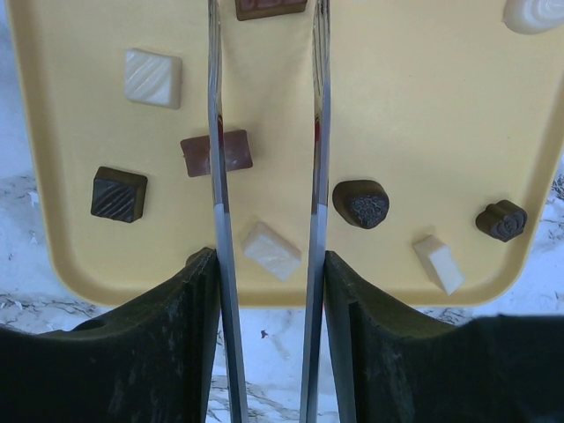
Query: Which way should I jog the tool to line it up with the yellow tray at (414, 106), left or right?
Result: right
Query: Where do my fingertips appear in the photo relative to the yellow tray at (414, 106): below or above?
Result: below
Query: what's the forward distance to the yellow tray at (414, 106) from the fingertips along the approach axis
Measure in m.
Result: 0.099
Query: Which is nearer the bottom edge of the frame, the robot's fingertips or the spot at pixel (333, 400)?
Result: the spot at pixel (333, 400)
